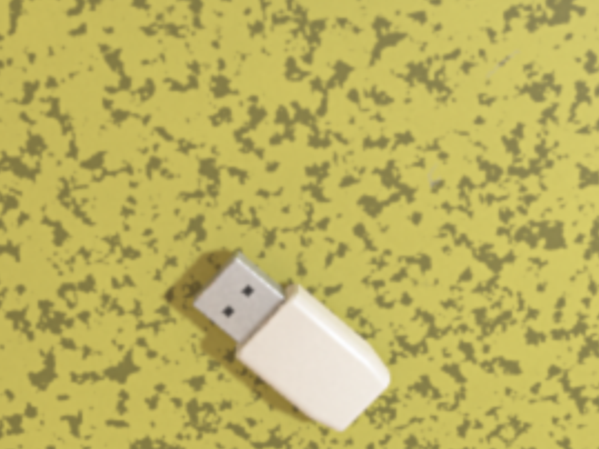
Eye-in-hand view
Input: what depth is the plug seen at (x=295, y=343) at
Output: Close to 208 mm.
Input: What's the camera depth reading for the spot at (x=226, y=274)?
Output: Its depth is about 206 mm.
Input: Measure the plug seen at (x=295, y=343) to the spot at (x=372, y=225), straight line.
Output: Approximately 26 mm.
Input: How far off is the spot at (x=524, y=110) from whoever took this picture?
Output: 204 mm from the camera.
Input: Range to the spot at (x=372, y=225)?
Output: It's roughly 210 mm from the lens.
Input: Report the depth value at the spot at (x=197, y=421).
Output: It's roughly 222 mm from the lens.
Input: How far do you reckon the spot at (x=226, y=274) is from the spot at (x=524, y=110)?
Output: It comes to 61 mm.
